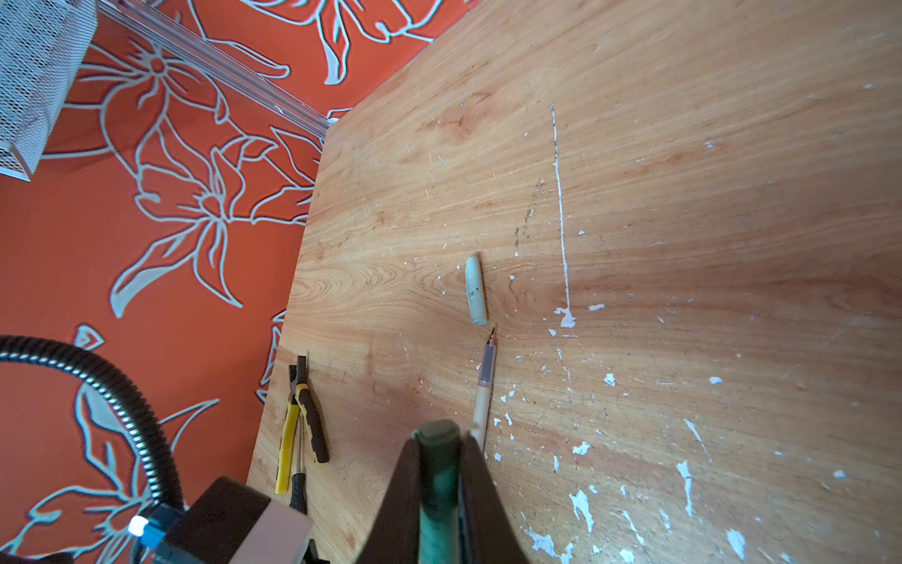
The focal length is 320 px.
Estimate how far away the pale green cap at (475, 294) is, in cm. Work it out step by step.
Real size ≈ 6.0 cm
Opposite edges: (471, 256), (480, 326)
Size in the image = sqrt((480 - 471)^2 + (326 - 256)^2) = 71 px
Distance = focal length * real size / size in the image = 320 * 6.0 / 71 = 27.0 cm
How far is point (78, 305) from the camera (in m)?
0.468
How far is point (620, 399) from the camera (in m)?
0.190
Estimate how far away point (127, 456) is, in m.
0.493
